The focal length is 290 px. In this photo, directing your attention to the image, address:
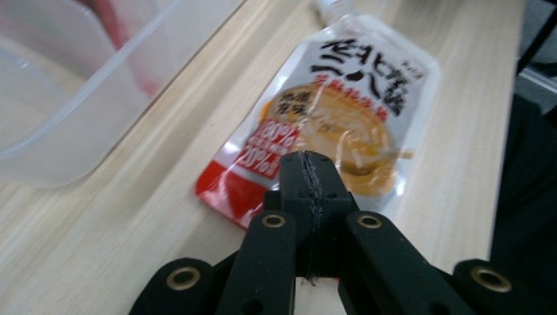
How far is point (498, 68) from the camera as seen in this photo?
20.3 centimetres

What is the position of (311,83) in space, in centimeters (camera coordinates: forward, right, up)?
(15.5, 1.8, 4.0)

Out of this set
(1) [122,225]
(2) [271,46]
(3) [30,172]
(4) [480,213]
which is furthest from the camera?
(2) [271,46]

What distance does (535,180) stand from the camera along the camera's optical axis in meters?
0.25

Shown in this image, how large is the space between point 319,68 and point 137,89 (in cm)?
9.4

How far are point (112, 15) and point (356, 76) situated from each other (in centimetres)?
12.1

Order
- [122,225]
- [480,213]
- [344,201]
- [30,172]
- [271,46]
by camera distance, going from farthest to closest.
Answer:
[271,46] > [480,213] > [122,225] > [30,172] > [344,201]

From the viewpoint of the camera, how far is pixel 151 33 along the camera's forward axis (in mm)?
114

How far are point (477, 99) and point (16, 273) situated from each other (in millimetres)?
267

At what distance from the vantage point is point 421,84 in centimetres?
18.1

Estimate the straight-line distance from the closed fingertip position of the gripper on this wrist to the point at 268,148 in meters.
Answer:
0.03

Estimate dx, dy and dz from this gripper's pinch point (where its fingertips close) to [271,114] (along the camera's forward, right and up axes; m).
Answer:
(0.034, -0.013, 0.030)

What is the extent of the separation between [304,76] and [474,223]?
123mm

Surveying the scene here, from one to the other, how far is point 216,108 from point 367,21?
121mm

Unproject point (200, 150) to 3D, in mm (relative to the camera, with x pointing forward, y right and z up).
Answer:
(149, -41, 4)

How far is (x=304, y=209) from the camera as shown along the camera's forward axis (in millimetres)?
74

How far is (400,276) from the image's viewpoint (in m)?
0.05

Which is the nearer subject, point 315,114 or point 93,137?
point 93,137

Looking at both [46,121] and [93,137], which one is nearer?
[46,121]

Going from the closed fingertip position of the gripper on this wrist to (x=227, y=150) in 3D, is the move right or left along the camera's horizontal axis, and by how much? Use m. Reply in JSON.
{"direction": "left", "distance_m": 0.035}

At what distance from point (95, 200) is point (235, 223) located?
0.219ft

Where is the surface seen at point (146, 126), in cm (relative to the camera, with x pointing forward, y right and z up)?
(15.1, -7.0, 1.7)

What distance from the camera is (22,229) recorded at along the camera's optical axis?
124mm

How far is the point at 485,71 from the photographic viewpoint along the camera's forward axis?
20.1 cm

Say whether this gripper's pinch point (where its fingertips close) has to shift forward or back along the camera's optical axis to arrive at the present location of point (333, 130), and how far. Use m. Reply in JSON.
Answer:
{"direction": "forward", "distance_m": 0.029}

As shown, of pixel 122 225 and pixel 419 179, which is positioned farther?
pixel 419 179

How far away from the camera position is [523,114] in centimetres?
27.6
